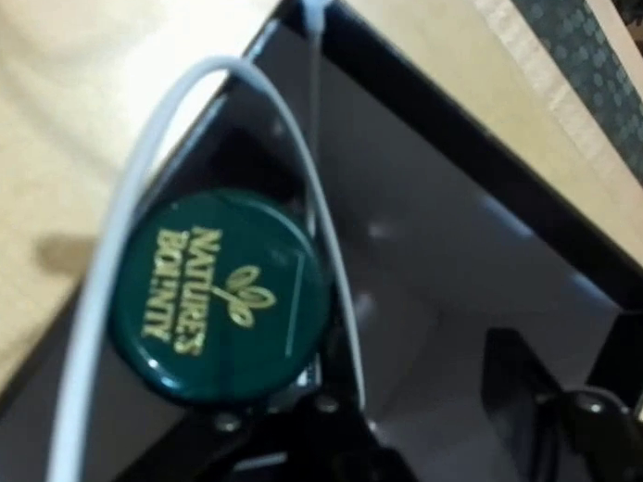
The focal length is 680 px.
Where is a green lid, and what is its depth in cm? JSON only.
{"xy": [221, 300], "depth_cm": 13.2}
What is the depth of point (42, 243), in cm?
21.7
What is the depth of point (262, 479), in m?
0.12
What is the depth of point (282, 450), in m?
0.12
